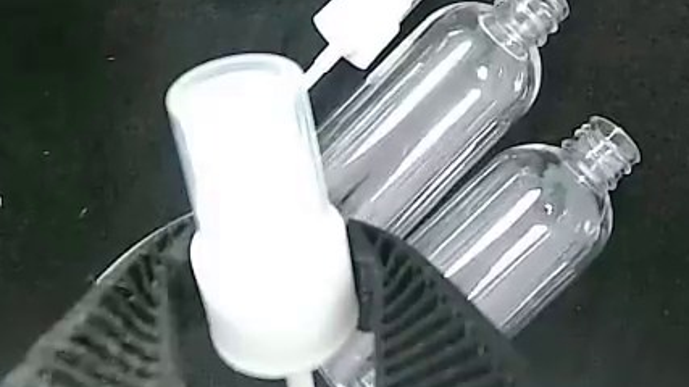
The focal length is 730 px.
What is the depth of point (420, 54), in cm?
22.3
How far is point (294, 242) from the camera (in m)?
0.118
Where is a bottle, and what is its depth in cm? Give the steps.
Location: (457, 84)
Edges: (396, 50), (493, 142)
Span in pixels = √((493 − 396)² + (142 − 50)²) = 134 px
Actual span ≈ 4.1 cm
Depth = focal length × actual span ÷ span in pixels = 730 × 4.1 ÷ 134 = 22.3 cm
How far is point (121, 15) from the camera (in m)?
0.245
